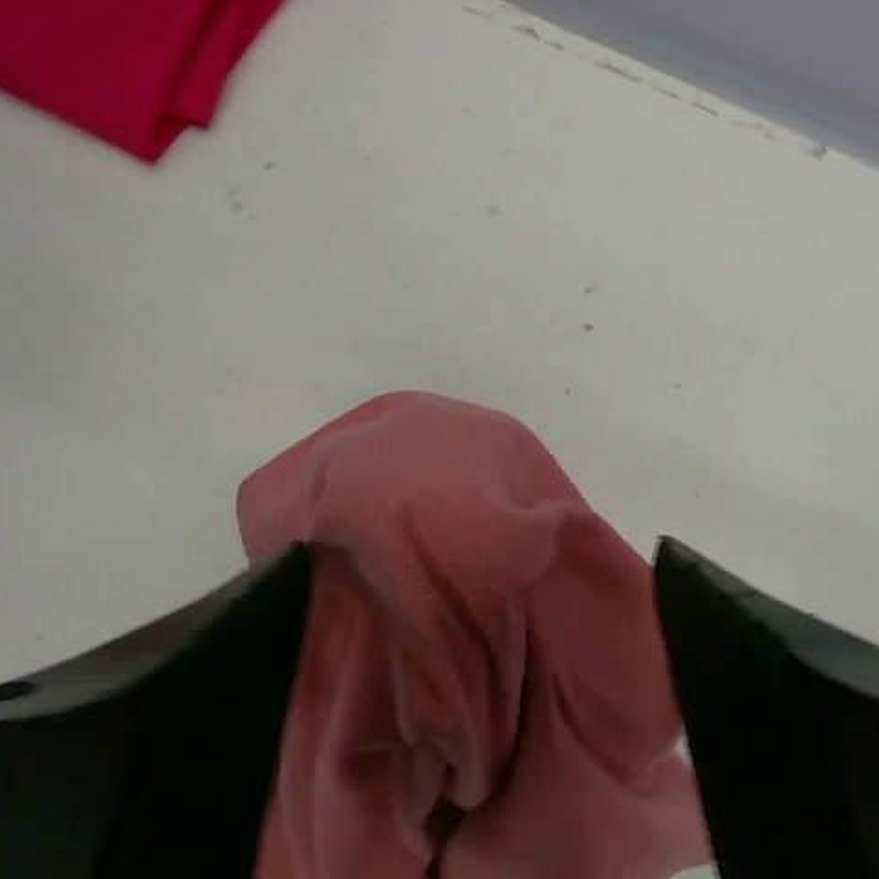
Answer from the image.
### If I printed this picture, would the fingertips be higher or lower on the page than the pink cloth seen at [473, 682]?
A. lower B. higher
B.

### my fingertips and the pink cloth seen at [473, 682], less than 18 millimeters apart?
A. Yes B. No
B.

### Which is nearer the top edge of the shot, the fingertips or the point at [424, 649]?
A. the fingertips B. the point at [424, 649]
A.

